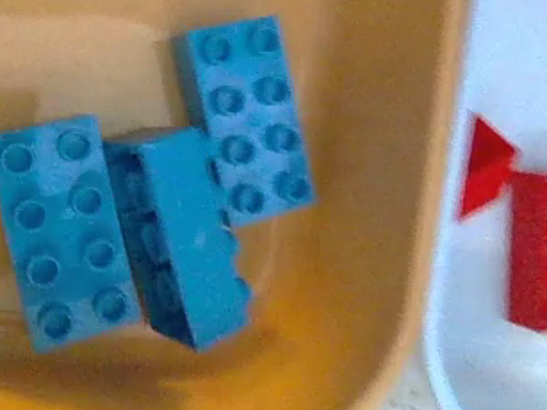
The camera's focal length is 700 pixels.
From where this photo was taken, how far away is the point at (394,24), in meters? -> From the lens, the point at (394,24) is about 0.218 m away.
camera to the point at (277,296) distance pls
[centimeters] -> In camera coordinates, the point at (277,296) has a depth of 24.8 cm.
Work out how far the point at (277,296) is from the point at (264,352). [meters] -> The distance separating the point at (277,296) and the point at (264,352) is roughly 0.021 m.
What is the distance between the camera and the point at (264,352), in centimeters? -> The camera is separated from the point at (264,352) by 23.5 cm.
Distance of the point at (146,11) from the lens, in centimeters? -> In camera coordinates, the point at (146,11) has a depth of 22.3 cm.
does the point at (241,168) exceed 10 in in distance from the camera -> no
